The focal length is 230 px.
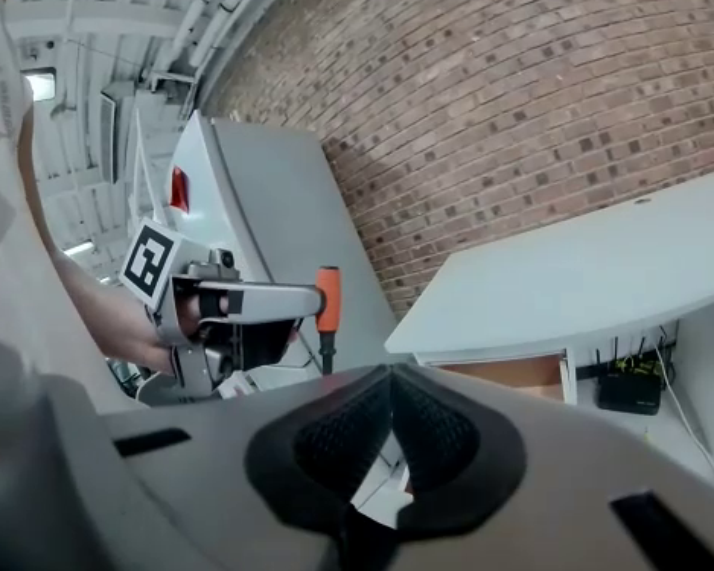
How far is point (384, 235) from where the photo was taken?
1.035 metres

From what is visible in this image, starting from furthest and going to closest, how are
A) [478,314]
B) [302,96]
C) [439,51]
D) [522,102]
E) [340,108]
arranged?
[302,96], [340,108], [439,51], [522,102], [478,314]

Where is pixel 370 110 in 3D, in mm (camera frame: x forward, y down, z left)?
(806, -736, -37)

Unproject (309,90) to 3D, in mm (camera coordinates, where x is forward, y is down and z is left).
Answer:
(910, -953, 273)

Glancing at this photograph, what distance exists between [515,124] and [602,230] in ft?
1.511

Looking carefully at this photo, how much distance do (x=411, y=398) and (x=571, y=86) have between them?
39.12 inches

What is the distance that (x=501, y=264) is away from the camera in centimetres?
57.1

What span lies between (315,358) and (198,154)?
0.721 meters

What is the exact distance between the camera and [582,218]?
0.528 metres

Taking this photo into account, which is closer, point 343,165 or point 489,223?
point 489,223

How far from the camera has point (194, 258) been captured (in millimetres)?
198

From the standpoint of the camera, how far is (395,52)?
634mm

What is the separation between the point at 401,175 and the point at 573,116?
69.0 centimetres

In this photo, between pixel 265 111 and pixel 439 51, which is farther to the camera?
pixel 265 111

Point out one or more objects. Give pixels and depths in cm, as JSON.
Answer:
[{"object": "drawer", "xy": [522, 376], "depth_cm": 41.9}, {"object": "screwdriver", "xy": [328, 299], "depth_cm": 20.1}]

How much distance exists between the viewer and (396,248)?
3.380ft

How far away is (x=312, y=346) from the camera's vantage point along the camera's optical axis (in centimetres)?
74.4

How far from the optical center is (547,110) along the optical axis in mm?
465
